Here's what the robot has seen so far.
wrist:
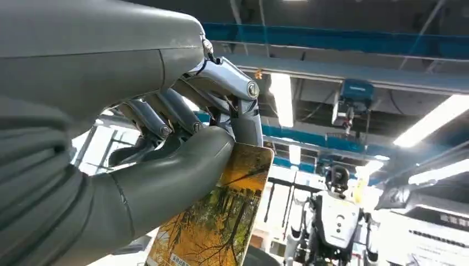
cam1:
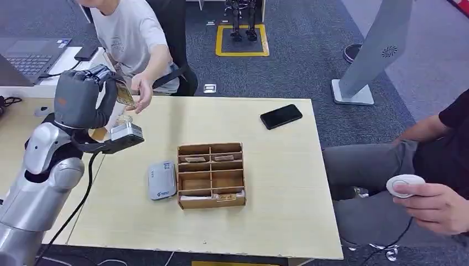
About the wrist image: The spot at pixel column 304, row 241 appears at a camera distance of 1.61 m.
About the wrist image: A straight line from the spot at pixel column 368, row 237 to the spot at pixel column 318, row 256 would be 0.36 m long.
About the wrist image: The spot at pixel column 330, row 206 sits 1.60 m from the camera.
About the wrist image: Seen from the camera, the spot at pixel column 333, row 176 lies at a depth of 1.73 m.
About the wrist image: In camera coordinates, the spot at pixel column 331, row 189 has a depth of 1.69 m.
